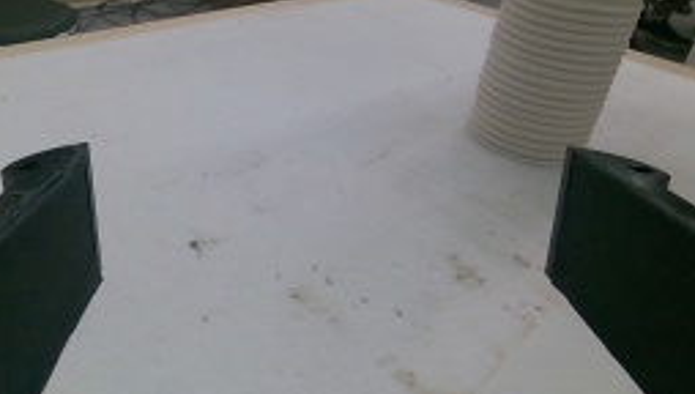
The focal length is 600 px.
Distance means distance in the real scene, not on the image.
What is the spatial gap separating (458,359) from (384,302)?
3.6 centimetres

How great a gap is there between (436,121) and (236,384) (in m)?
0.251

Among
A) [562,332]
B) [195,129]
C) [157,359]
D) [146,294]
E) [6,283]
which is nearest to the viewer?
[6,283]

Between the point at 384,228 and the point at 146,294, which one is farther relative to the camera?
the point at 384,228

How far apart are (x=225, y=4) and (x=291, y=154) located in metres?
2.502

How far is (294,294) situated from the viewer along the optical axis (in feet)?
0.774

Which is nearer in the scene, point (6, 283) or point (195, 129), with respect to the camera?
point (6, 283)

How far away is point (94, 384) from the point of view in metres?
0.183

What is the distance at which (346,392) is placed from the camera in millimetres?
201

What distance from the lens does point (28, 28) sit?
39.31 inches

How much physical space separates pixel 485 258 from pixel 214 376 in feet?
0.452

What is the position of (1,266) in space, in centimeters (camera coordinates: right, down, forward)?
(-4.1, 0.8, 6.6)

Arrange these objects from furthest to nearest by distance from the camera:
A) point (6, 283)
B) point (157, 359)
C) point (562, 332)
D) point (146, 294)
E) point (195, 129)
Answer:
1. point (195, 129)
2. point (562, 332)
3. point (146, 294)
4. point (157, 359)
5. point (6, 283)

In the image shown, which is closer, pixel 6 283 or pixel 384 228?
pixel 6 283

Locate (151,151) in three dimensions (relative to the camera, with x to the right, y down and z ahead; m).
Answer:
(-0.105, -0.024, 0.308)

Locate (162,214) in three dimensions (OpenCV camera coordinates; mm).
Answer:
(-85, 8, 264)

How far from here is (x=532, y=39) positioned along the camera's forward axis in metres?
0.337

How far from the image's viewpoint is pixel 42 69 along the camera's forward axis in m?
0.375

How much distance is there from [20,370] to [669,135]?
457mm

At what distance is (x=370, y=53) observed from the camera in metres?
0.495

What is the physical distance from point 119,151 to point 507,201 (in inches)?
8.13

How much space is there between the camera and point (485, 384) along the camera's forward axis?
0.215 metres

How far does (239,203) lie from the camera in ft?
0.922
